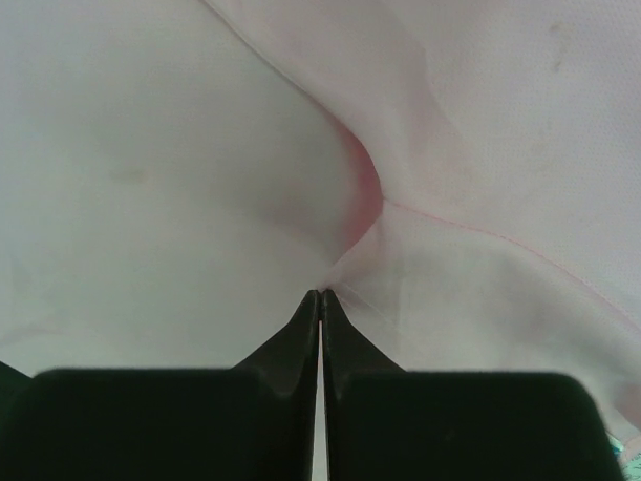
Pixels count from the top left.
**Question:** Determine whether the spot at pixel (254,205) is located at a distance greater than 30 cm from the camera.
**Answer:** no

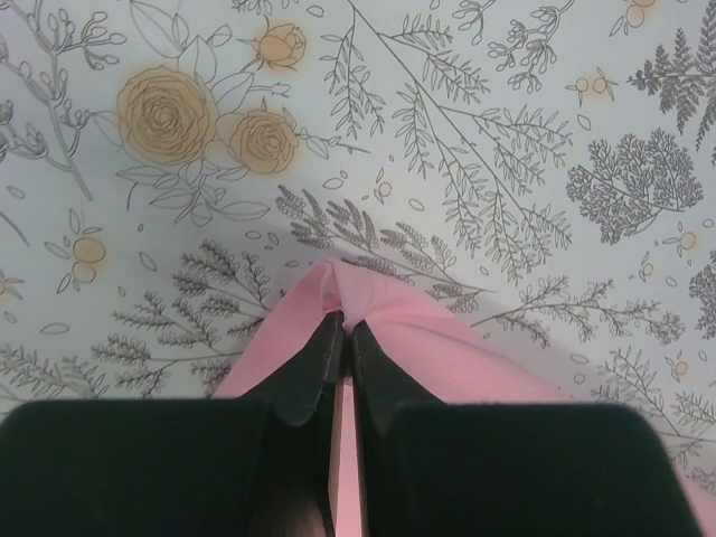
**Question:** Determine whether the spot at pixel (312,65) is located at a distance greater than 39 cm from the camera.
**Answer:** no

